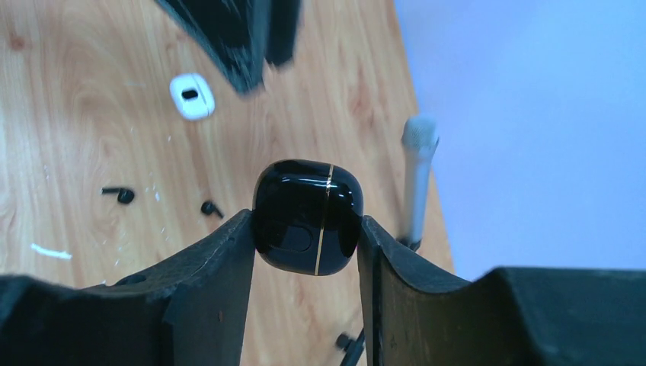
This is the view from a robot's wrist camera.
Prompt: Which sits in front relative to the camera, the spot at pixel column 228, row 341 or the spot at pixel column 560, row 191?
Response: the spot at pixel column 228, row 341

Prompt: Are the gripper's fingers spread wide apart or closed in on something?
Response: They are closed in on a shiny, rounded object.

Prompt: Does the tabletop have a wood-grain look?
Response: Yes, it has a light brown wood-grain pattern.

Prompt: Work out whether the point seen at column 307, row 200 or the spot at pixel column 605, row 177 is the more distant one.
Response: the spot at pixel column 605, row 177

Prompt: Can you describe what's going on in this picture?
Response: Two dark gripper fingers reach in from the bottom of the view and meet around a glossy, rounded black object with a thin light line across it. Beneath is a surface with a wood-grain look, scattered with a few small items, including little black pieces and a small white piece with a dark centre. A plain, pale bluish area fills the upper right.

